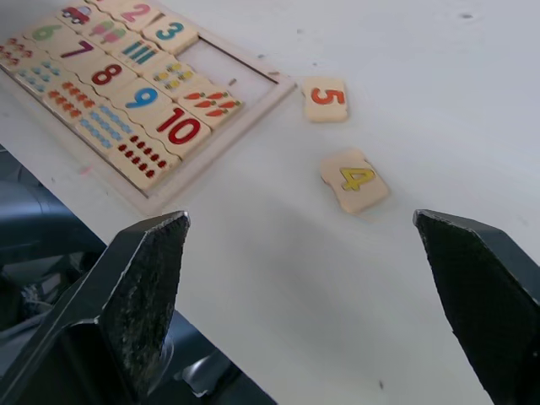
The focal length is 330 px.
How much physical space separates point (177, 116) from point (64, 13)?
153 millimetres

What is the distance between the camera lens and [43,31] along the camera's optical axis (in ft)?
0.815

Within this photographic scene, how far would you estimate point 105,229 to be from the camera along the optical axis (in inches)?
6.94

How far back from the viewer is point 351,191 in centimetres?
18.2

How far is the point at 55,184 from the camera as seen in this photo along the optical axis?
19.0cm

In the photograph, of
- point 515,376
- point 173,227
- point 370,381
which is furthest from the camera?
point 370,381

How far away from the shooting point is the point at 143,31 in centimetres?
24.6

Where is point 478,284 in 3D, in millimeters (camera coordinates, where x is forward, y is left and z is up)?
(72, -46, -18)

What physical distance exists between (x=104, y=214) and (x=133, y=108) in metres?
0.073

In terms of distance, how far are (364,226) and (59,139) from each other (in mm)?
190

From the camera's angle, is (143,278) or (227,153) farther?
(227,153)

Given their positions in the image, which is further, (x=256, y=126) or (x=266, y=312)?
(x=256, y=126)

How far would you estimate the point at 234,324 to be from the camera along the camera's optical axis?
152 millimetres

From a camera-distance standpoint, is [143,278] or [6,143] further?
[6,143]

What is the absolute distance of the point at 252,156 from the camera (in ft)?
0.645

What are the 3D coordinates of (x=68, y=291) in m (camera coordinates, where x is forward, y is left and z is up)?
(0.060, 0.037, -0.016)

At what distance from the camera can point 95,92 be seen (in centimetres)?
21.9

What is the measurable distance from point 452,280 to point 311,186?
0.361 feet

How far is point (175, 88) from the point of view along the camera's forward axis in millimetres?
217

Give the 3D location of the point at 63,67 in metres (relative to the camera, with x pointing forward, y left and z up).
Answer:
(0.229, 0.145, 0.096)

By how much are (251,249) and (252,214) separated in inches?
0.78

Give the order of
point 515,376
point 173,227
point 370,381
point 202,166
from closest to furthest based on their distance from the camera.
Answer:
point 515,376 → point 173,227 → point 370,381 → point 202,166
